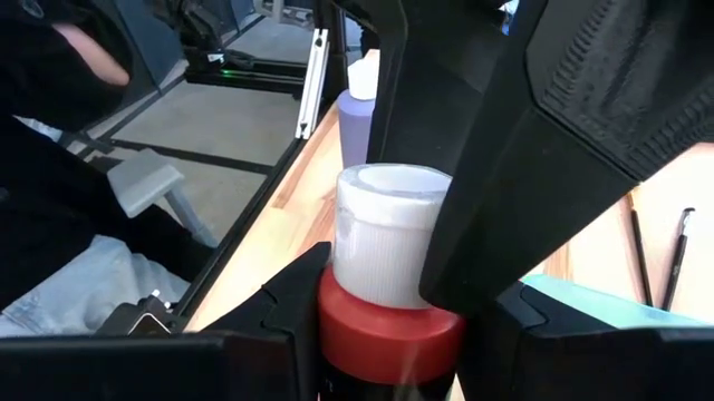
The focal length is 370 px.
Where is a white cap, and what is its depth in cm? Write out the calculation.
Location: (363, 71)
Edges: (363, 59), (363, 99)
Size in pixels = 99 − 59 = 40 px
Actual size ≈ 3.1 cm
Depth = focal length × actual size / size in pixels = 370 × 3.1 / 40 = 28.7 cm
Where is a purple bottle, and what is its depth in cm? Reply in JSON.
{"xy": [355, 99], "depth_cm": 29.6}
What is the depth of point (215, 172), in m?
1.781
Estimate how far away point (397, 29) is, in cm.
9.2
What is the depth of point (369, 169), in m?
0.077
